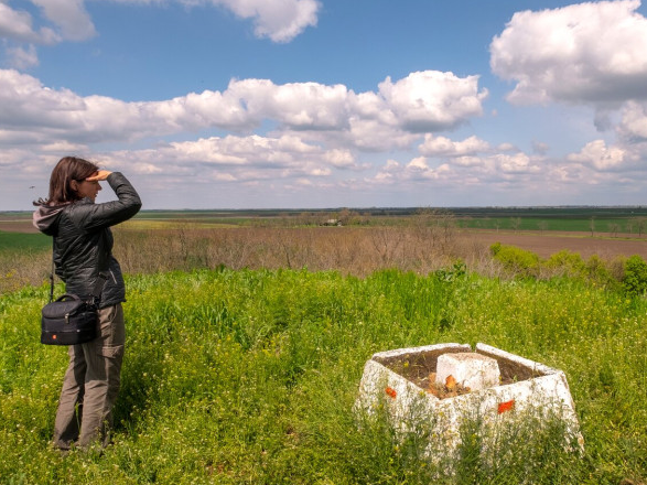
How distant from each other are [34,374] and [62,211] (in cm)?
262

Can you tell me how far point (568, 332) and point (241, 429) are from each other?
3992mm

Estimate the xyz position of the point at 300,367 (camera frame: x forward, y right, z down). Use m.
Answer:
(5.54, -0.24, 1.41)

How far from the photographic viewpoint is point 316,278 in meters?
8.72

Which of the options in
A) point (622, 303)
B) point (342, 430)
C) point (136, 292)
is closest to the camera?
point (342, 430)

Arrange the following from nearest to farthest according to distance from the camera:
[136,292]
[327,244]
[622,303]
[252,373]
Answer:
1. [252,373]
2. [622,303]
3. [136,292]
4. [327,244]

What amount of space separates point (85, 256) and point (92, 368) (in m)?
0.88

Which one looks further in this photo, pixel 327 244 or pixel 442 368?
pixel 327 244

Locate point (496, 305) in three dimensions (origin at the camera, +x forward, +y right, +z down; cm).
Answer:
(669, 244, 90)

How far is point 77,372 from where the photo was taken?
412 cm

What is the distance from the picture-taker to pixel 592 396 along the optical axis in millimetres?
4205

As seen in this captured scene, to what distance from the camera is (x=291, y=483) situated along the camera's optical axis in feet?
11.8

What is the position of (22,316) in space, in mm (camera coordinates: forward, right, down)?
(6784, -3813, 977)

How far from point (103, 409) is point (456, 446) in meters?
2.75

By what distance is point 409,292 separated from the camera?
292 inches

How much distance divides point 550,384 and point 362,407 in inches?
56.5

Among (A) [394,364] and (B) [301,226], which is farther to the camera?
(B) [301,226]

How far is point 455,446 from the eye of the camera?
3260 millimetres

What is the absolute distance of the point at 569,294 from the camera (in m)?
6.80

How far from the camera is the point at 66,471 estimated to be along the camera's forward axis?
3.81m

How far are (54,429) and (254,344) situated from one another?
2.34 meters

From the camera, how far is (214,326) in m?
6.66

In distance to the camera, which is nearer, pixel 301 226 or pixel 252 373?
pixel 252 373
